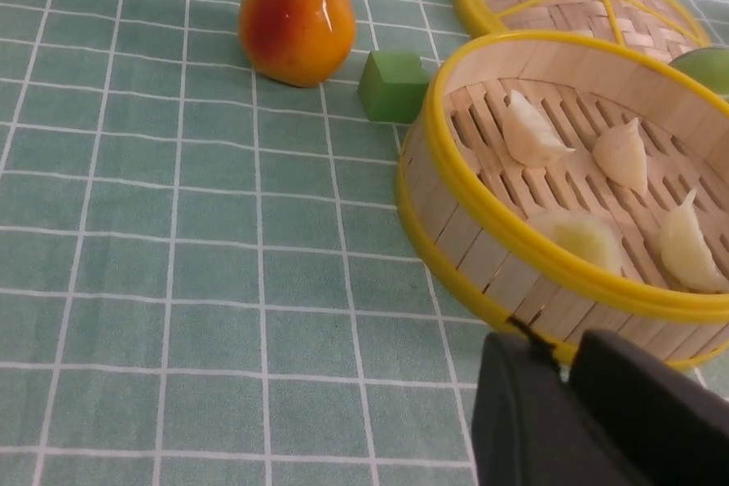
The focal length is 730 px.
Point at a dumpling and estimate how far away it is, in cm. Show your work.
Pixel: (536, 146)
Opposite edges: (509, 149), (545, 118)
Size in the image = sqrt((545 - 509)^2 + (149 - 118)^2) = 48 px
Physical size ≈ 2.9 cm
Depth = focal length * physical size / size in the image = 730 * 2.9 / 48 = 44.1 cm
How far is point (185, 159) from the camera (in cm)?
43.8
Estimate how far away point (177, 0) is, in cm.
55.3
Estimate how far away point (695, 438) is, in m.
0.088
